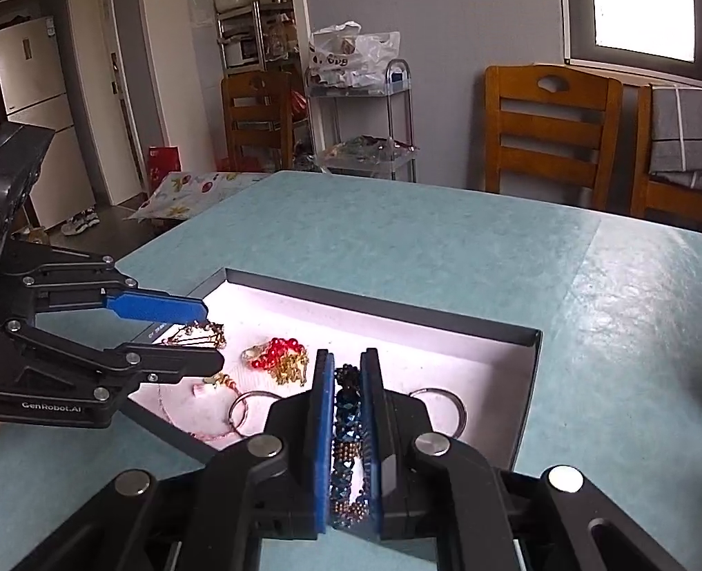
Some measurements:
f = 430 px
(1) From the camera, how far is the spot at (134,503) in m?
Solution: 0.062 m
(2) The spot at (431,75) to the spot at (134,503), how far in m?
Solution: 1.416 m
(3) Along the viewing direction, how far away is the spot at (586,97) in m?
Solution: 0.952 m
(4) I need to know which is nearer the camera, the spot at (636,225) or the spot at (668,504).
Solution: the spot at (668,504)
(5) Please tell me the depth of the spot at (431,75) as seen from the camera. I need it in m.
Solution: 1.243 m
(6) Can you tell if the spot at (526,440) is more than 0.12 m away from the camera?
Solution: yep
